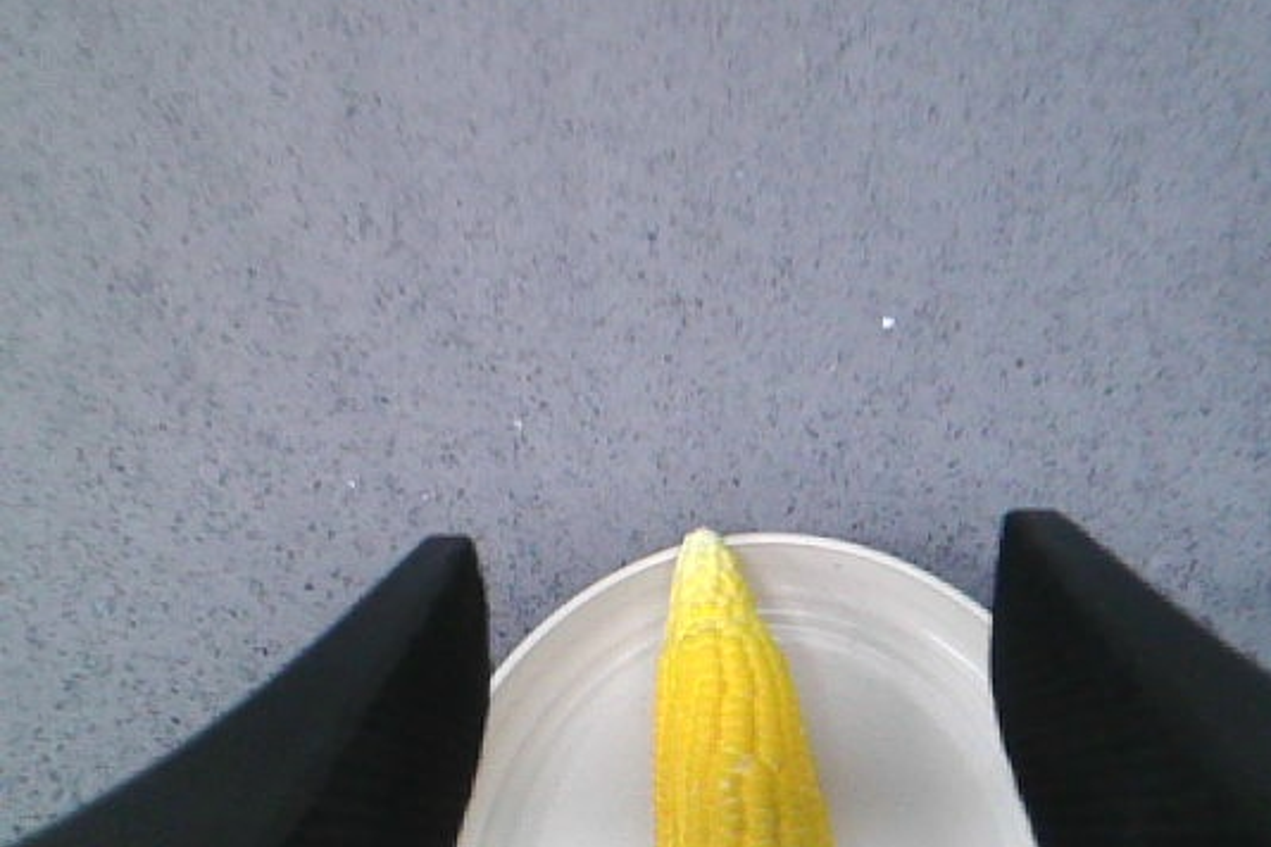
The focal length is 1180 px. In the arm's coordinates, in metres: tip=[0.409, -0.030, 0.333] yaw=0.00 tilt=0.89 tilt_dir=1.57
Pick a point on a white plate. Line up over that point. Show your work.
White plate: pixel (886, 645)
Spot straight below the gripper: (720, 826)
Error right in the picture: about 0.050 m
Error up in the picture: about 0.053 m
Picture right, in the arm's axes = (cos(yaw), sin(yaw)) = (cos(0.00), sin(0.00)) = (1.000, 0.000)
Picture up, in the arm's axes = (-sin(yaw), cos(yaw)) = (0.000, 1.000)
Move = error right * picture right + error up * picture up = 0.050 * (1.000, 0.000) + 0.053 * (0.000, 1.000) = (0.050, 0.053) m
New position = tip + move = (0.409, -0.030) + (0.050, 0.053) = (0.459, 0.023) m
Distance to move = sqrt(0.050^2 + 0.053^2) = 0.073 m
Lined up before moving (within 0.02 m)? 0.073 >= 0.02, so no
